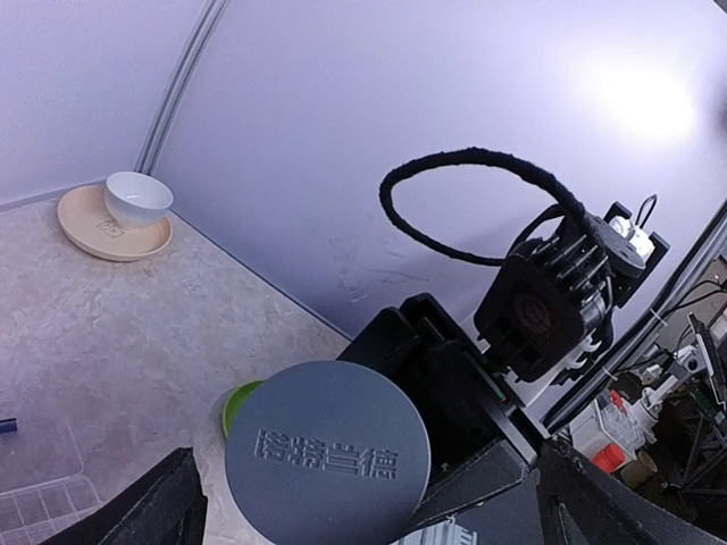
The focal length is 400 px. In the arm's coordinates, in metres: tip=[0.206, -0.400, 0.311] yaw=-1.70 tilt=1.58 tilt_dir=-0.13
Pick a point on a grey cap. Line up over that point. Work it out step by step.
Grey cap: at (329, 460)
Spot straight below the gripper: (369, 471)
Offset right in the image ≈ -0.011 m
Offset up in the image ≈ 0.000 m
Image right, in the arm's axes = (cos(yaw), sin(yaw)) = (cos(-1.70), sin(-1.70)) = (-0.129, -0.992)
Image up, in the arm's axes = (-sin(yaw), cos(yaw)) = (0.992, -0.129)
Move = offset right × image right + offset up × image up = -0.011 × (-0.129, -0.992) + 0.000 × (0.992, -0.129) = (0.001, 0.011) m
New position = tip + move = (0.206, -0.400) + (0.001, 0.011) = (0.207, -0.389) m
Length of the move = √(0.001² + 0.011²) = 0.011 m
Lined up before moving (within 0.02 m)? 0.011 < 0.02, so yes
